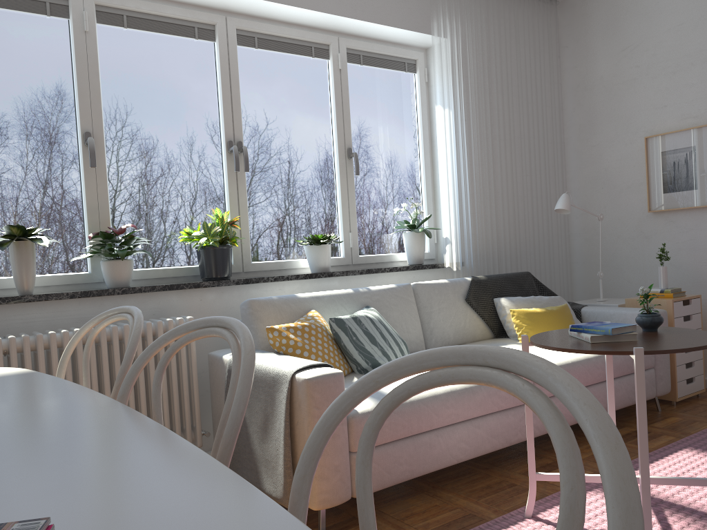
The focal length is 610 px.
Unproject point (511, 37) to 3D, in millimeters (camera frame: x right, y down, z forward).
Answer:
(1136, -1708, 4388)

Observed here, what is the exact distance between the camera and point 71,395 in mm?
1221

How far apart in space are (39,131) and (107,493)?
276 centimetres

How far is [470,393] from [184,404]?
131 centimetres

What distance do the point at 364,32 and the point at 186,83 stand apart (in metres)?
1.25

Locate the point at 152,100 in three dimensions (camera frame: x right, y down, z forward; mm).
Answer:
(-1069, -932, 3253)

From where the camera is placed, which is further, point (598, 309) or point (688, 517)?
point (598, 309)

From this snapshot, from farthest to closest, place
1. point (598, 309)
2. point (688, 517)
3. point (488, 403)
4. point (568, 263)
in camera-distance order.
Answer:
point (568, 263), point (598, 309), point (488, 403), point (688, 517)

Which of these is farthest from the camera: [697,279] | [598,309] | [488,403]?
[697,279]

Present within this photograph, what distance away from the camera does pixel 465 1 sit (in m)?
4.10

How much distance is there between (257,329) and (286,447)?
2.67ft

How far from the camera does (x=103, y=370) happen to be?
2652mm

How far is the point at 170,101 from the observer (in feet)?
10.9

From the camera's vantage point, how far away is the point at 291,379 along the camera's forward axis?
2267mm

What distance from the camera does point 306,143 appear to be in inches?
149

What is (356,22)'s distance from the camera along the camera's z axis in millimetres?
3747

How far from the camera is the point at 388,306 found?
3.34 metres

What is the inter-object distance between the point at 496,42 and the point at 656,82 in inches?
44.2

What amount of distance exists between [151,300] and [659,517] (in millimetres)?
2349

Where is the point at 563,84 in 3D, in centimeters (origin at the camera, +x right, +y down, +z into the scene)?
(165, -150, 482)

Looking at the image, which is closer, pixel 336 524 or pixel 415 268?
pixel 336 524

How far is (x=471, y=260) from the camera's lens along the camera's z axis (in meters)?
4.12

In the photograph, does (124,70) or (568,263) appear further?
(568,263)
